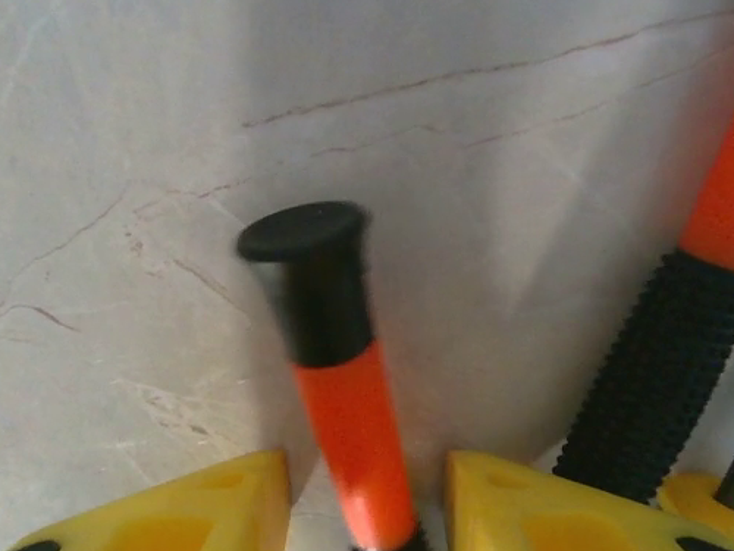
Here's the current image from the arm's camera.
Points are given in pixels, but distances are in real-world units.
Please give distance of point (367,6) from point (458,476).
6.3 centimeters
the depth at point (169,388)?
8.7 centimeters
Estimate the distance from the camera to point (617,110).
7.3 centimeters
